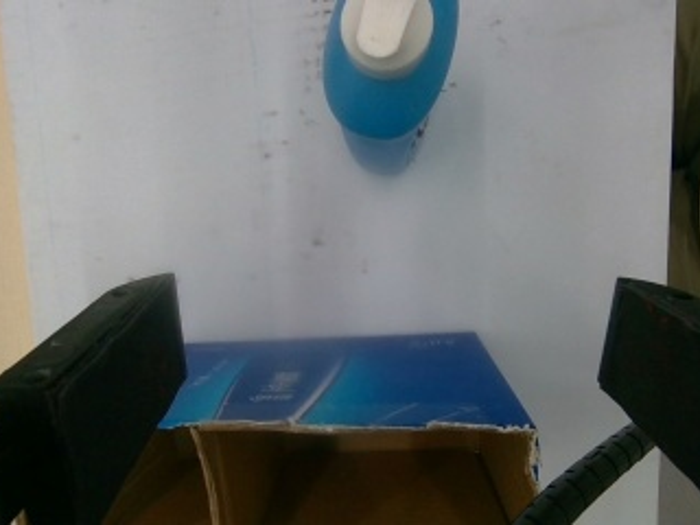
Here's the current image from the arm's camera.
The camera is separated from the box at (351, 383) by 11 inches.
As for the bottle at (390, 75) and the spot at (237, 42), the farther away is the spot at (237, 42).
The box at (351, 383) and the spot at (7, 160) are 15 inches apart.
